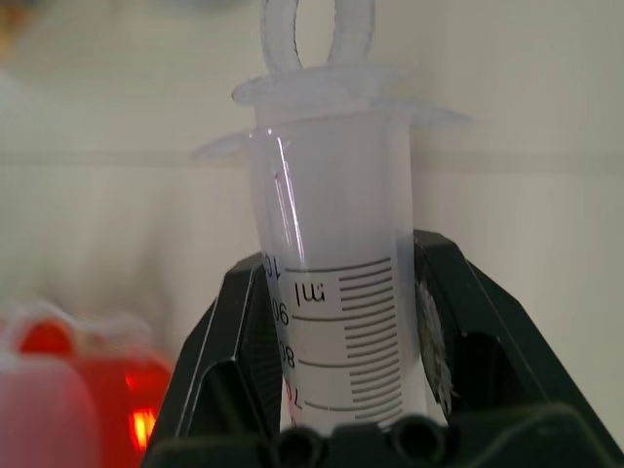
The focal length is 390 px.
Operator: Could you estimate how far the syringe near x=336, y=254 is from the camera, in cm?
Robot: 7.7 centimeters
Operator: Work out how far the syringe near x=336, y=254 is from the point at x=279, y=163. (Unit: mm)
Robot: 21 millimeters
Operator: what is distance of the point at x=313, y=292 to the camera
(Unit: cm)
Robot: 7.9 centimeters
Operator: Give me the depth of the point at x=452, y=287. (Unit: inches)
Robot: 2.7 inches
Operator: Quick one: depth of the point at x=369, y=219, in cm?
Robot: 7.6 centimeters
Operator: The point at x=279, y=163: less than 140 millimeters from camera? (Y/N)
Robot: Y
